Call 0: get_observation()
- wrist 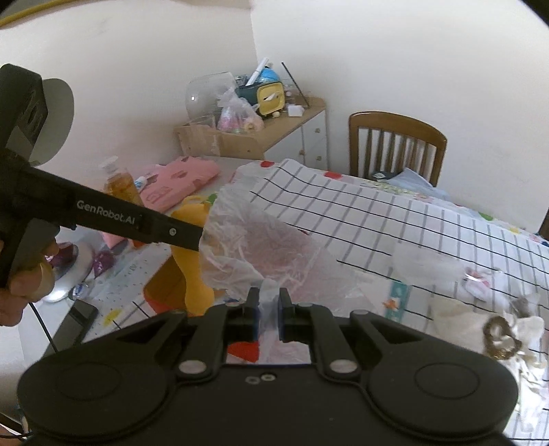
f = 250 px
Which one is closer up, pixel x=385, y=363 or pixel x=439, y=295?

Pixel x=385, y=363.

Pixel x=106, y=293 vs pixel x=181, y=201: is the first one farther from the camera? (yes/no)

No.

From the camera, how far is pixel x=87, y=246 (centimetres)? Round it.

50 cm.

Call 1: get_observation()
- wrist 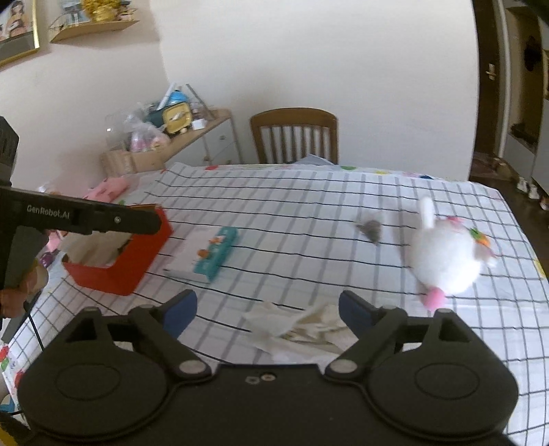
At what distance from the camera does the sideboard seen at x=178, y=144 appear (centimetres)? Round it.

95 cm.

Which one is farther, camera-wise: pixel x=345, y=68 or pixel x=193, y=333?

Pixel x=345, y=68.

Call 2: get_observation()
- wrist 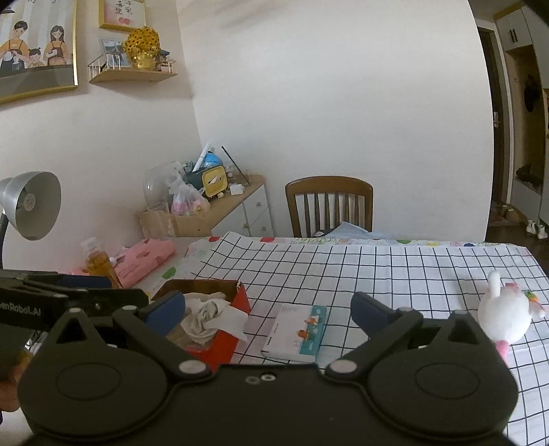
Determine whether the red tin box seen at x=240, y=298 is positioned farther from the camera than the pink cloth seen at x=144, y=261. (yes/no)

No.

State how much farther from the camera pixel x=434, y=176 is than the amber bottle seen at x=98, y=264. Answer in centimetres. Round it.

58 cm.

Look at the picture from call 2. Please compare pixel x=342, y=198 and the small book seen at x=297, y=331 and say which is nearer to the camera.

The small book seen at x=297, y=331.

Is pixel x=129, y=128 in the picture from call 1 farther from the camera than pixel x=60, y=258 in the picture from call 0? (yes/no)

Yes.

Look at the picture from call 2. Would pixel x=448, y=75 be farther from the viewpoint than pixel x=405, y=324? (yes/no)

Yes.

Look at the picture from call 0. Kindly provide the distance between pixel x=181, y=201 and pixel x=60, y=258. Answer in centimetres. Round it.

32 cm.

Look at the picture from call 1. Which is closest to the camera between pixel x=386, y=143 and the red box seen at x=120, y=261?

The red box seen at x=120, y=261.

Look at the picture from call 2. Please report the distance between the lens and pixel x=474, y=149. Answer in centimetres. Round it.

93 cm.

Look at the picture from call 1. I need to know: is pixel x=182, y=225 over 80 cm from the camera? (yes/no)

No.

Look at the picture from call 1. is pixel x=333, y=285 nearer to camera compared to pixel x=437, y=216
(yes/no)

Yes.

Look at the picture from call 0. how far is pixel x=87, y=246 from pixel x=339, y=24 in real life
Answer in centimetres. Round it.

124 cm.

